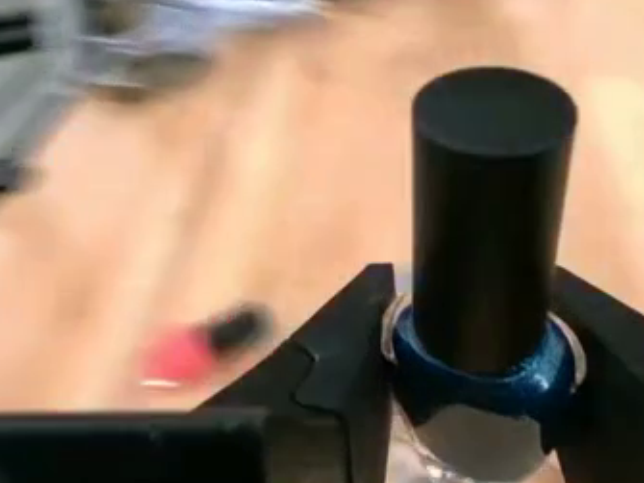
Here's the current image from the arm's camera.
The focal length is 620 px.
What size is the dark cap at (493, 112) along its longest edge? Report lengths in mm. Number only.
36

